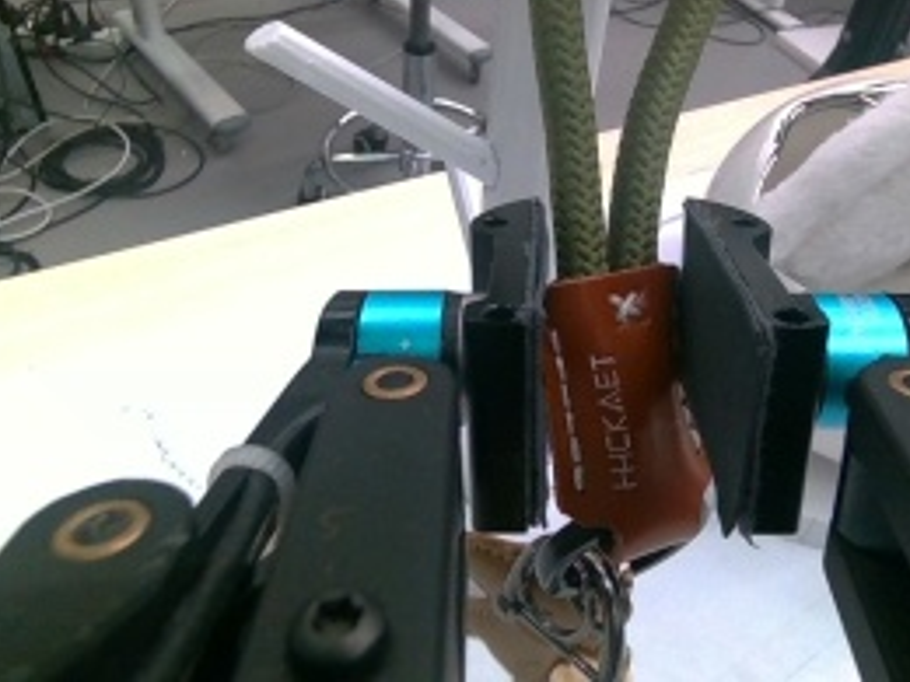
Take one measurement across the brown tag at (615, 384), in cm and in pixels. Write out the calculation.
Physical size ≈ 3.9 cm
Endpoints: (598, 278), (644, 554)
Size in the image = √((644 − 598)² + (554 − 278)²) = 280 px
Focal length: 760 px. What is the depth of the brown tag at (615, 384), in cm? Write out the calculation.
Depth = focal length × physical size ÷ size in the image = 760 × 3.9 ÷ 280 = 10.6 cm
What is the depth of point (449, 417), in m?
0.07
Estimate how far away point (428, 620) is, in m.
0.05
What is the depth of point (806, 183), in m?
0.20
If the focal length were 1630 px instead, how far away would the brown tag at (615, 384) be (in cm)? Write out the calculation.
Depth = focal length × physical size ÷ size in the image = 1630 × 3.9 ÷ 280 = 22.7 cm
